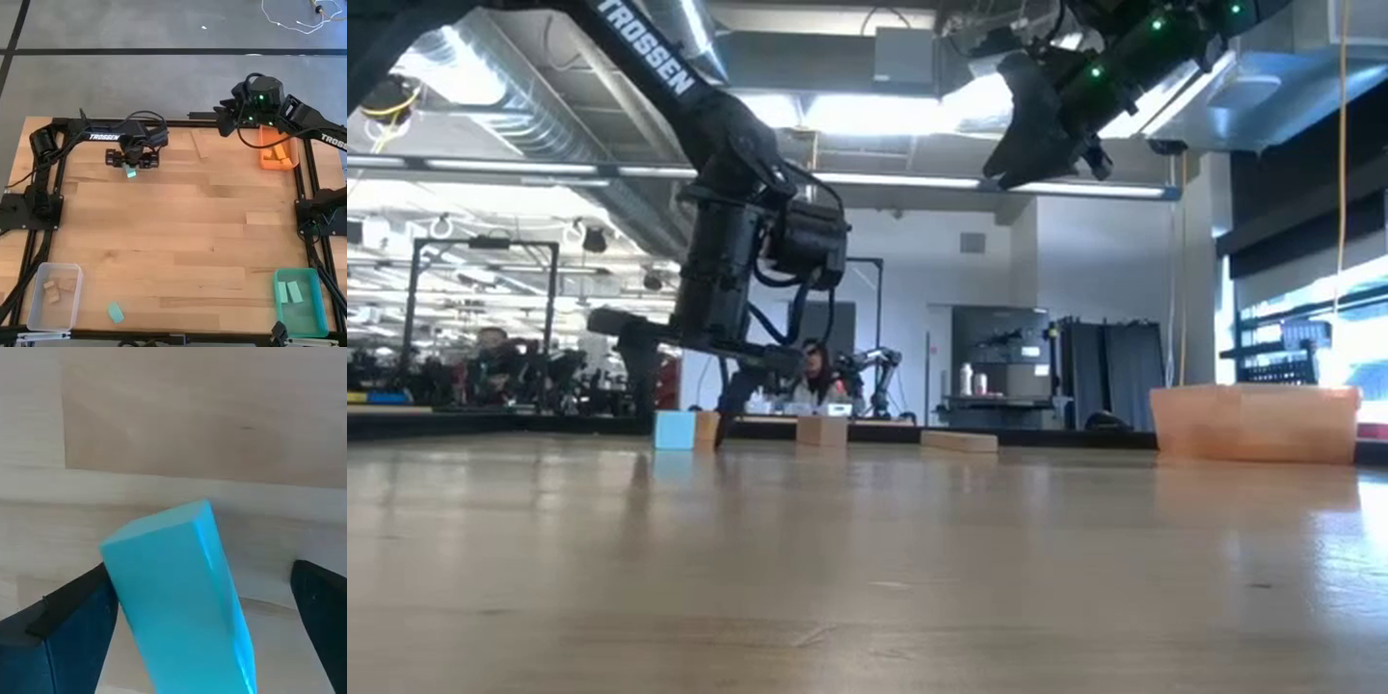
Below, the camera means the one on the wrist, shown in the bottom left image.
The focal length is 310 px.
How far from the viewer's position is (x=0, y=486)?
0.12 metres

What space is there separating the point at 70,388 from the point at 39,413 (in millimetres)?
15

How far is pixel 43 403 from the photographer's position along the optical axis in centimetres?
11.3

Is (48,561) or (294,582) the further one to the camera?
(48,561)

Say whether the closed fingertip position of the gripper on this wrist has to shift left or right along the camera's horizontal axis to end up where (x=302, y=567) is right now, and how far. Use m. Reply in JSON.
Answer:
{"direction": "right", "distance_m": 0.031}

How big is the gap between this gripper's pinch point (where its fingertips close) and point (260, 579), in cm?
2.1

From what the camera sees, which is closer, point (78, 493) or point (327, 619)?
point (327, 619)

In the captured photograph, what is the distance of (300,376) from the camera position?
0.10 metres

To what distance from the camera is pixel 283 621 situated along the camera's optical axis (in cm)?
11.4

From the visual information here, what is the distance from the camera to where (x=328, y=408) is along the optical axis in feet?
0.32

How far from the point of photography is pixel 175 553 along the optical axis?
8.6 centimetres

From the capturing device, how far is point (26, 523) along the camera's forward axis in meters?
0.12

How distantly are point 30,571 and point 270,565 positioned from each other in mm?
96

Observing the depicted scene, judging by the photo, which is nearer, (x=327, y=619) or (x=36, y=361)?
(x=327, y=619)

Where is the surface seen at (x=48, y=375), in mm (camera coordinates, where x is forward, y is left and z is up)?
(111, 44, 51)

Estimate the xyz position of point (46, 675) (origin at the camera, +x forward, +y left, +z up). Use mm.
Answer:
(62, 25, -31)

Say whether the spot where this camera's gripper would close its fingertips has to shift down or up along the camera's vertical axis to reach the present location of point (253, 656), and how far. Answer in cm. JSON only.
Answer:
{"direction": "down", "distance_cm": 2.9}

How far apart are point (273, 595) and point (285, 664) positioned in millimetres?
29

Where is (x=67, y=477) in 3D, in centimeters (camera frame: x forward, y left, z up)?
(11.8, 4.0, 1.6)

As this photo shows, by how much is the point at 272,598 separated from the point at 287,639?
0.69 inches

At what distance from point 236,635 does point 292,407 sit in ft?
0.24

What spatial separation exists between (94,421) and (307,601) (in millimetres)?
93

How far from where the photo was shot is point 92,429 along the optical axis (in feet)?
0.37

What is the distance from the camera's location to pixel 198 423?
4.12 inches

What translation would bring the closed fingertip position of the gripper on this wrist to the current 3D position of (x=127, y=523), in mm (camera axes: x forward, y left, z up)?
(1, 27, 19)
